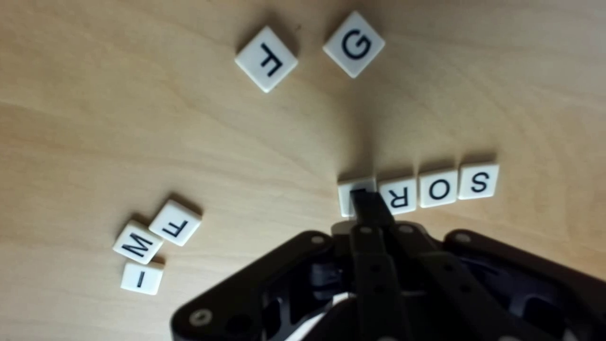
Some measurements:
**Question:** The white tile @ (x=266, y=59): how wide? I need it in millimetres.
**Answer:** 18

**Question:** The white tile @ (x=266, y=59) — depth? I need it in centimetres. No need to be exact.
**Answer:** 14

